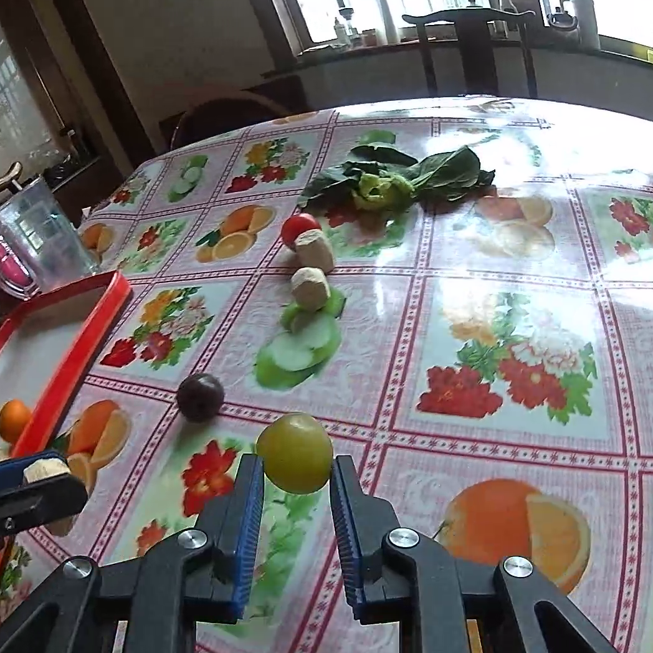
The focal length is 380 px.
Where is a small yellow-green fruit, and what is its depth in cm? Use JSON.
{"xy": [295, 452], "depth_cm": 11.9}
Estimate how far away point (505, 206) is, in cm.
24.9
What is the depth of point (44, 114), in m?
1.176
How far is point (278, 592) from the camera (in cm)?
13.8
